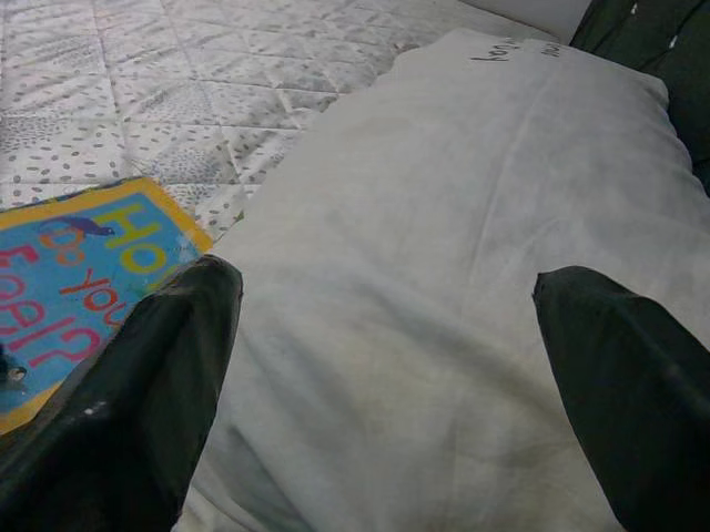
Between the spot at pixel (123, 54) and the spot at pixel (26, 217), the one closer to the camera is the spot at pixel (26, 217).
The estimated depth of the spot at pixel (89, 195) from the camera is 14.9 in.
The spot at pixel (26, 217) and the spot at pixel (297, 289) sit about 10.6 in from each other.
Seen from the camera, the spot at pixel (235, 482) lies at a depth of 8.4 in.
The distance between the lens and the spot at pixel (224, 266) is 3.7 in.
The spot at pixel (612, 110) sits 12.5 in from the camera.
